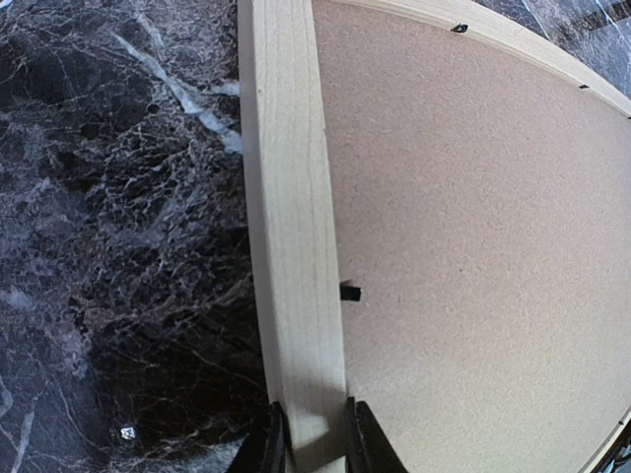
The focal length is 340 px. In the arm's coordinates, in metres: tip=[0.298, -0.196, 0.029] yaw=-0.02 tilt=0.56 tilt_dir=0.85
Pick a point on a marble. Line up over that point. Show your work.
Marble: pixel (132, 365)
Going straight down, the gripper lands at: (315, 417)
Offset right in the picture ≈ -0.053 m
Offset up in the picture ≈ 0.015 m
Picture right, in the arm's axes = (cos(yaw), sin(yaw)) = (cos(-0.02), sin(-0.02)) = (1.000, -0.020)
Picture up, in the arm's axes = (-sin(yaw), cos(yaw)) = (0.020, 1.000)
Move = offset right * picture right + offset up * picture up = -0.053 * (1.000, -0.020) + 0.015 * (0.020, 1.000) = (-0.053, 0.016) m
Target = tip + move = (0.298, -0.196) + (-0.053, 0.016) = (0.245, -0.180) m
Distance to move = sqrt((-0.053)^2 + 0.016^2) = 0.055 m
Lined up before the move (within 0.02 m)? 0.055 >= 0.02, so no
